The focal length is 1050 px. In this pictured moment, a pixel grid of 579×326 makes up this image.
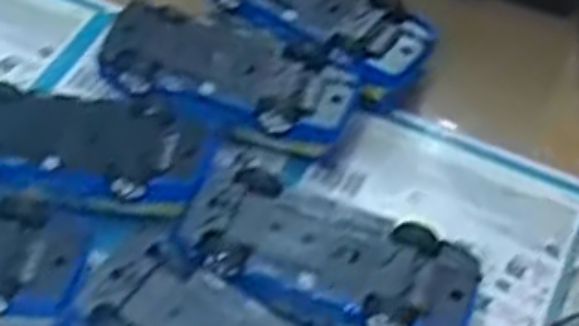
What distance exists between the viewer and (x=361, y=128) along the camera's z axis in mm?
555

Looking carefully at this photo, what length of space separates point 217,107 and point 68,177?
8.0 centimetres

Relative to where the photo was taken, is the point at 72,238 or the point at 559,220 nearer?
the point at 72,238

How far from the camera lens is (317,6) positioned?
56.0 centimetres

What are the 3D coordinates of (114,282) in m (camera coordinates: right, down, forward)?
(-0.073, 0.050, 0.438)

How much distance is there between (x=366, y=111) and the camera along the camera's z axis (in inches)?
22.05

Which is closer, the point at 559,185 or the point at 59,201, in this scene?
the point at 59,201

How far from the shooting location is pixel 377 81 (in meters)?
0.54

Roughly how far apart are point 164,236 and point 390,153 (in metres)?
0.14

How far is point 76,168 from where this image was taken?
1.590ft

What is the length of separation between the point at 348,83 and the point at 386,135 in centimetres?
4.1

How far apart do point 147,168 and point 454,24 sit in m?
0.25

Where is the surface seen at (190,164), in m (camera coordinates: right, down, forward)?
(-0.047, 0.001, 0.494)

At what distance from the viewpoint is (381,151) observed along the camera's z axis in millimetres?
546

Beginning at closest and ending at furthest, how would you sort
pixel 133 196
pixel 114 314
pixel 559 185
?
pixel 114 314 → pixel 133 196 → pixel 559 185

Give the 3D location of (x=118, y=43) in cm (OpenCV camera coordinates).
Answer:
(-8.7, -6.1, 53.1)

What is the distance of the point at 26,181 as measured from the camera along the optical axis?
48.6 centimetres

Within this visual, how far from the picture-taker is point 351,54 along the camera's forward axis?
0.54 m

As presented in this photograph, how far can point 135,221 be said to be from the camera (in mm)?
490

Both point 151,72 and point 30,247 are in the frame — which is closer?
point 30,247

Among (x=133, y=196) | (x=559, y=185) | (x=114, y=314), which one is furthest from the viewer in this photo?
(x=559, y=185)

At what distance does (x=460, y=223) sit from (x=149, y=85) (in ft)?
0.56

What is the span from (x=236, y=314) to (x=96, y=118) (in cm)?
12.8
